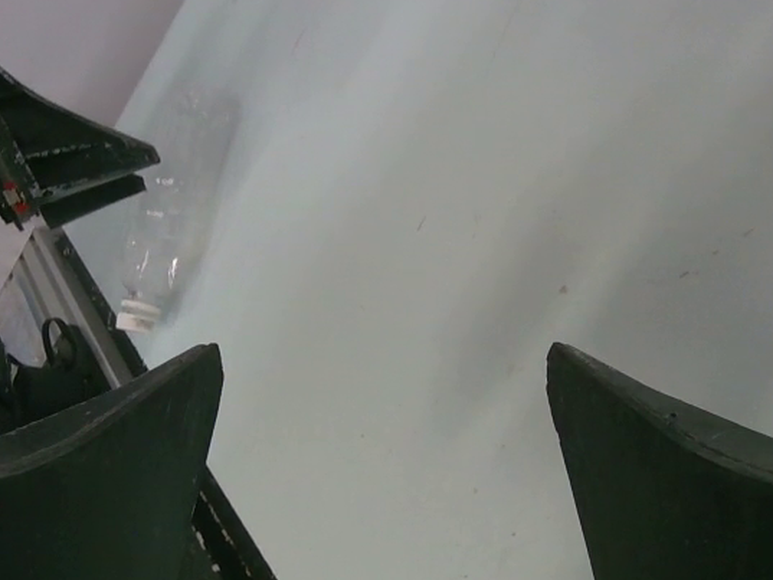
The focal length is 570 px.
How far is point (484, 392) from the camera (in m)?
0.307
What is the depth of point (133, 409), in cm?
10.0
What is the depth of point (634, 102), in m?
0.300
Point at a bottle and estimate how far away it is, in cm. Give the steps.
Location: (193, 131)
Edges: (143, 331), (201, 91)
Span in pixels = √((201 − 143)² + (331 − 91)²) = 247 px
Real span ≈ 24.8 cm
Distance from the camera = focal length × real span / span in pixels = 570 × 24.8 / 247 = 57.2 cm
